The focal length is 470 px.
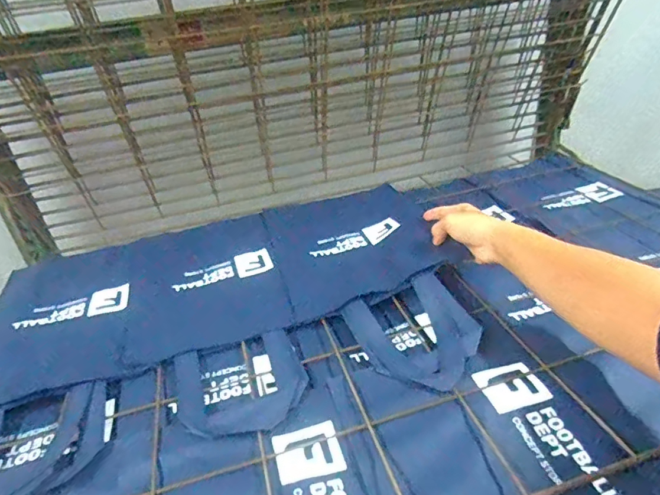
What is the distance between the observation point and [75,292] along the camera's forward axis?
27.33 inches

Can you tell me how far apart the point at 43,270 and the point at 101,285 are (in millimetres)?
155

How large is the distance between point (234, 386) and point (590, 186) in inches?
28.84

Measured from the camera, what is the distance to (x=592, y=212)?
2.570 ft

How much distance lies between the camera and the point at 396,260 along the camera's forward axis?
0.673 meters

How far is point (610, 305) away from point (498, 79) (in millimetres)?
578

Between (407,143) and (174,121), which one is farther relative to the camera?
(407,143)

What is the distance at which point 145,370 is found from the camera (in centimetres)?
54.8

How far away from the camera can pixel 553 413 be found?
44.7 centimetres

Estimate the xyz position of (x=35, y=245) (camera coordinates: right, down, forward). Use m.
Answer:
(-0.506, -0.004, 0.802)

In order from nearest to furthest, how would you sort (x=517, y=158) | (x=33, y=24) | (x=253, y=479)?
(x=253, y=479), (x=33, y=24), (x=517, y=158)

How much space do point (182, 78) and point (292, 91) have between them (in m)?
0.175

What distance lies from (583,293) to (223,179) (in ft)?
1.920

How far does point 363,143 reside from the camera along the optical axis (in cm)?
85.4

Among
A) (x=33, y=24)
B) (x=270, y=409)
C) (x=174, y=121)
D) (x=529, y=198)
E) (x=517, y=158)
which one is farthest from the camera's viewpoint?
(x=517, y=158)

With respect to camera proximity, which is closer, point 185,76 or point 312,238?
point 185,76

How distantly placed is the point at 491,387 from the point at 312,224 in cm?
42.2

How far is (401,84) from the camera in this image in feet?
2.658

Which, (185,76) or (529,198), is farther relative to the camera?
(529,198)

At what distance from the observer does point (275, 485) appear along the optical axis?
40.7cm

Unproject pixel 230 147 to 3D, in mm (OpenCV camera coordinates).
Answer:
(-166, -168, 780)

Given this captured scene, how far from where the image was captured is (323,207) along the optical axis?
84.5 centimetres

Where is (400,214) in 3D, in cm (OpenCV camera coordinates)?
(11.7, -5.5, 76.9)
